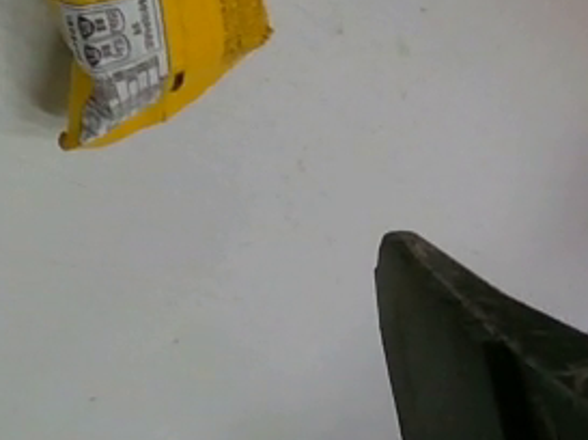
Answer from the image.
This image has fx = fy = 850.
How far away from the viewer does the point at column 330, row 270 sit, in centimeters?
37
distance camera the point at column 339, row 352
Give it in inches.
18
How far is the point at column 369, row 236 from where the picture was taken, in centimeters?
38
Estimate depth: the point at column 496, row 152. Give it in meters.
0.40
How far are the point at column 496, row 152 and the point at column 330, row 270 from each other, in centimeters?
10
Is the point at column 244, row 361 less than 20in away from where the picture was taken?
Yes
